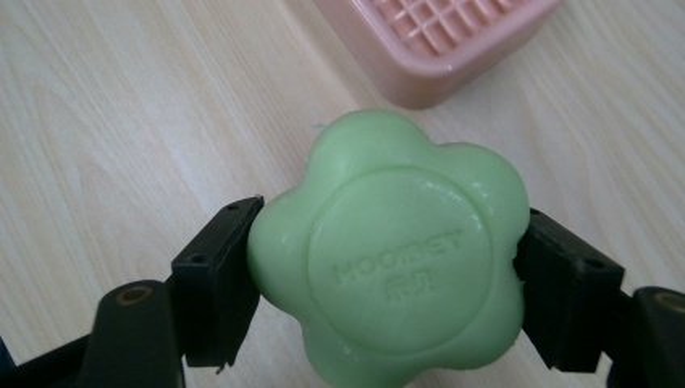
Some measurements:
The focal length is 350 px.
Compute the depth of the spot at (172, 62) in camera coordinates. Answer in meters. 0.163
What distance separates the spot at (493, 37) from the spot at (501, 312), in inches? 4.1
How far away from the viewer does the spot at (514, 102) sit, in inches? 6.3
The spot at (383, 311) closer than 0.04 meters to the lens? no
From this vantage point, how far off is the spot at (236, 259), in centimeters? 7.6
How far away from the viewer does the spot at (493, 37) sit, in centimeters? 13.1
